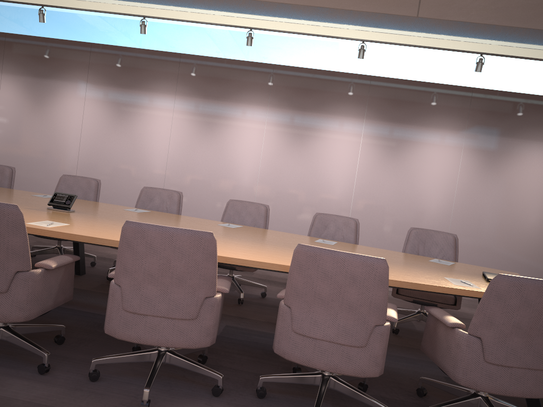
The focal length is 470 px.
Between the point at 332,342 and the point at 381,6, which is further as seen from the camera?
the point at 381,6

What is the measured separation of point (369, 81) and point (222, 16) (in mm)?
4360

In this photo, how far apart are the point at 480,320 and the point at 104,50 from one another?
739cm

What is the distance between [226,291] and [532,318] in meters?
1.58

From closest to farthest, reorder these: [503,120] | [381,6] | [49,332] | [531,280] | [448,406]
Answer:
[531,280], [448,406], [49,332], [381,6], [503,120]

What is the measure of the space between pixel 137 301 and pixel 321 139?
555 cm

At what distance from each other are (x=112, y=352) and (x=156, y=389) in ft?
1.85

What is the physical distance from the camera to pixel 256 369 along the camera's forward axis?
10.1ft

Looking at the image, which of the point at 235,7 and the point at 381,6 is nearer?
the point at 235,7

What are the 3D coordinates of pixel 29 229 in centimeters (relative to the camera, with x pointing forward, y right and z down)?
(288, -148, 16)

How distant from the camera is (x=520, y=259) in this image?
726cm

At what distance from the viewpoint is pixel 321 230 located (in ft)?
16.0

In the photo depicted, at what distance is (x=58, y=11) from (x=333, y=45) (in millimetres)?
4866

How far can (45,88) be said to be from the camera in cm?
802

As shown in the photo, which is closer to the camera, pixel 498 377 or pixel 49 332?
pixel 498 377

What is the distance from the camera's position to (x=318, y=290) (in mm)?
2387

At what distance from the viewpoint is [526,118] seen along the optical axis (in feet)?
23.5

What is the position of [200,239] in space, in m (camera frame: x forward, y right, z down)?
(2.36, -0.35, 0.18)

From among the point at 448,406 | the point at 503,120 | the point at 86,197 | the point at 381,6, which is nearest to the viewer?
the point at 448,406

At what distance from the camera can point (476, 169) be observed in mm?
7282

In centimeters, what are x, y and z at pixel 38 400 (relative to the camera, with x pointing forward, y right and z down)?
(234, -116, 98)

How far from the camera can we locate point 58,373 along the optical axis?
8.68 feet

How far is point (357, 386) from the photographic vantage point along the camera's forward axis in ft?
9.69
